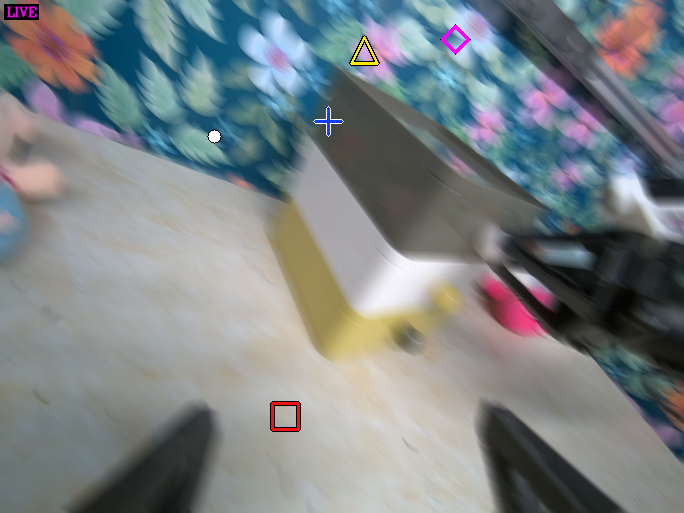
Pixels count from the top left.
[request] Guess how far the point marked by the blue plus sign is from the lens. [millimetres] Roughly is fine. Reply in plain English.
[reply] Maybe 303 millimetres.
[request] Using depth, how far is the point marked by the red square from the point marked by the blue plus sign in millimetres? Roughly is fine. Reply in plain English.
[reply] Somewhere around 269 millimetres.
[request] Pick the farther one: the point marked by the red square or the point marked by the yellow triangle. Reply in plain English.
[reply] The point marked by the yellow triangle lies farther out.
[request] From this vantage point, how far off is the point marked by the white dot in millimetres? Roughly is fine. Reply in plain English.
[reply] 455 millimetres or so.
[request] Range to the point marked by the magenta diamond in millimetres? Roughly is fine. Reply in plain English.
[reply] Estimated at 434 millimetres.
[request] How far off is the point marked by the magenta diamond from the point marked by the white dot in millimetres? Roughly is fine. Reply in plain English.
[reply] It's about 397 millimetres.
